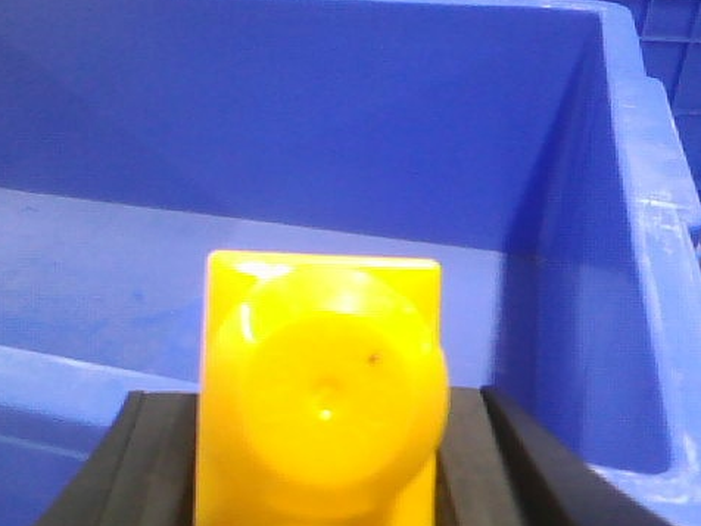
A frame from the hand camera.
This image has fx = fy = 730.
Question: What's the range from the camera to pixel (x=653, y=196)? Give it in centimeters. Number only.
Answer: 24.4

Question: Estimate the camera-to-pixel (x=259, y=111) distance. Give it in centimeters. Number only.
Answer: 48.9

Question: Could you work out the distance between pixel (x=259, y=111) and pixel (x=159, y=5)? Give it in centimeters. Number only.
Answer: 9.2

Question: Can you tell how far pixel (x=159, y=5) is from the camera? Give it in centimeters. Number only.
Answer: 46.5

